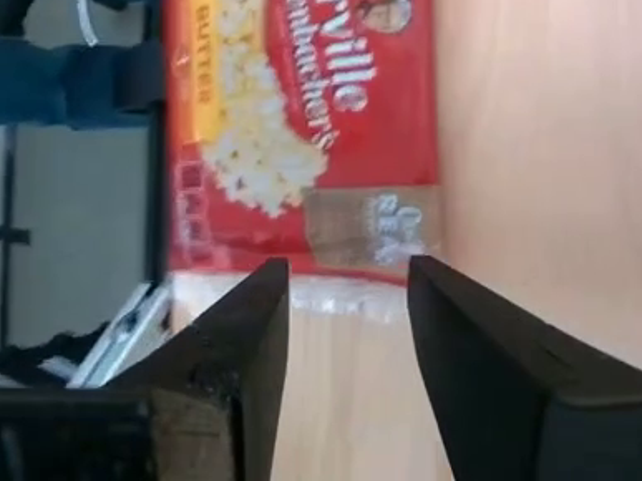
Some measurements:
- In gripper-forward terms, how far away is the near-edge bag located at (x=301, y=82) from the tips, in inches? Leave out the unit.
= 3.2
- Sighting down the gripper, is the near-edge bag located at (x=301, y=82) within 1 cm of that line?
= No
